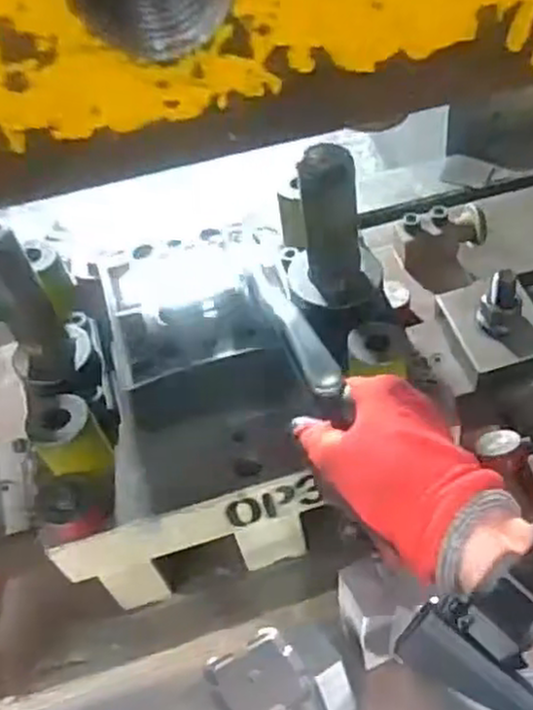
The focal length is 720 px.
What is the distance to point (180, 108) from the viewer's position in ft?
0.572

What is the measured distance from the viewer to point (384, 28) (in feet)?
0.566

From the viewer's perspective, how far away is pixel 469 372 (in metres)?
0.620

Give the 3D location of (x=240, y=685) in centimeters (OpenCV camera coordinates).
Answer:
(-1.7, 21.0, 43.6)

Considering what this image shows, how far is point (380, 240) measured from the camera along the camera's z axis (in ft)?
2.690

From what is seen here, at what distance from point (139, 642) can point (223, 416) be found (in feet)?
0.605

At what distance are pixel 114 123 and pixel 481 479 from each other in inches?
8.62

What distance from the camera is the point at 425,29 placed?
0.174 metres

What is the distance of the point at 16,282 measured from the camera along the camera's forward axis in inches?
19.48

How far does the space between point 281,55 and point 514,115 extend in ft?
2.824

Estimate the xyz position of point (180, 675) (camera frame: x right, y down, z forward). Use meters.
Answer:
(-0.065, 0.241, 0.523)

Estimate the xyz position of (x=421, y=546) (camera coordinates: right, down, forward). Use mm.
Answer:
(69, 85, 307)

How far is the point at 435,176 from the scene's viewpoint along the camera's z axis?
2.941 ft

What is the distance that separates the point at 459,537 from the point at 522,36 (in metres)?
0.192

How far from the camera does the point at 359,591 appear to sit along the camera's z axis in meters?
0.431

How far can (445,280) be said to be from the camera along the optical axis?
2.389ft
